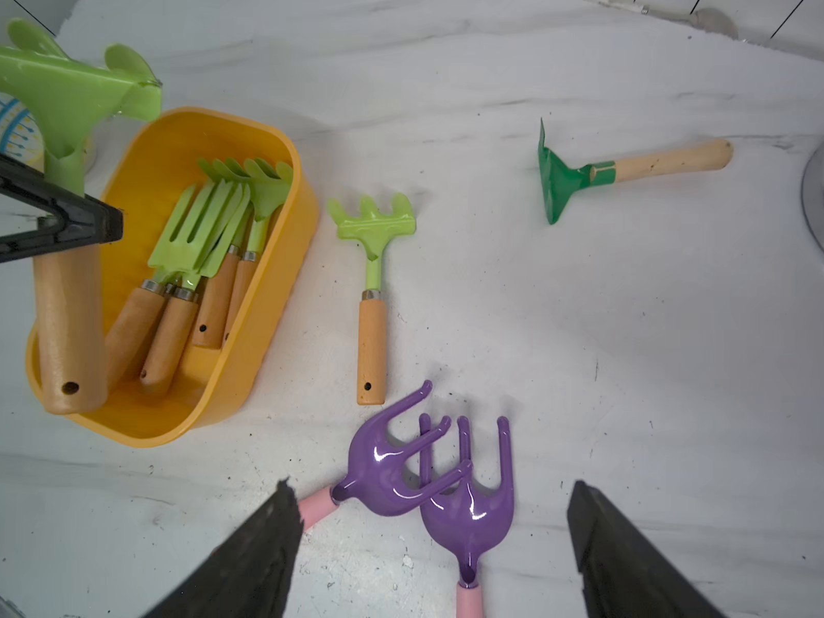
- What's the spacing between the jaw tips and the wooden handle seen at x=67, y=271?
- Looks like 22 centimetres.
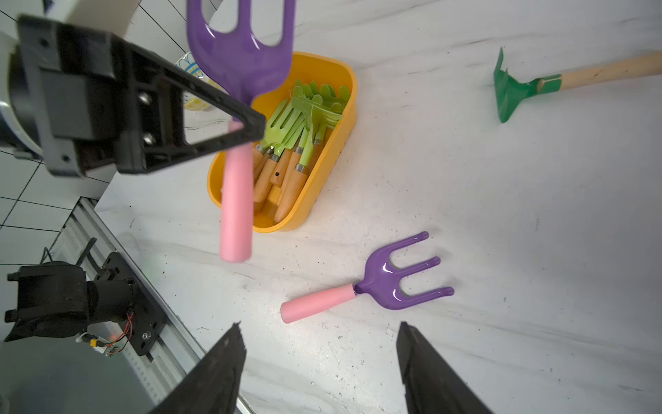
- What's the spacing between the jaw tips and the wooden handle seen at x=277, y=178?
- Looks like 28 centimetres.
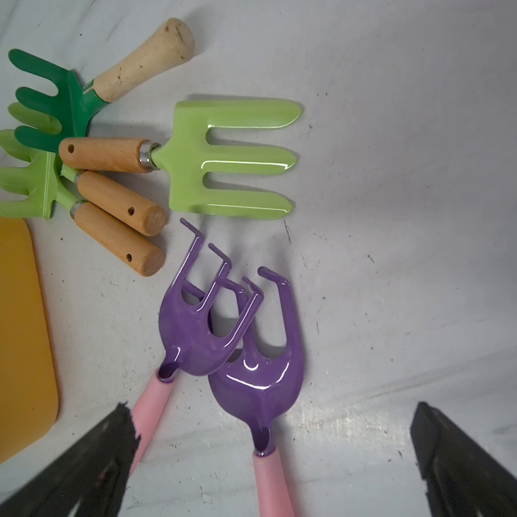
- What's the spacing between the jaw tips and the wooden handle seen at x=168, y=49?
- Looks like 21 centimetres.
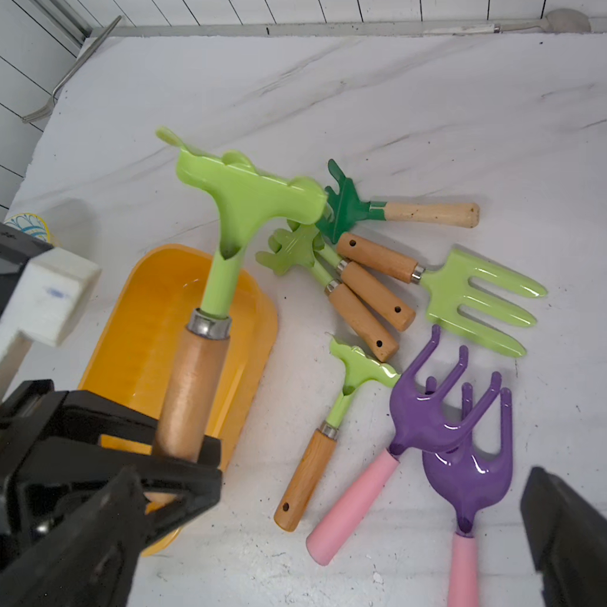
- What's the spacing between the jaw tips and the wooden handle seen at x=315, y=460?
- Looks like 27 centimetres.
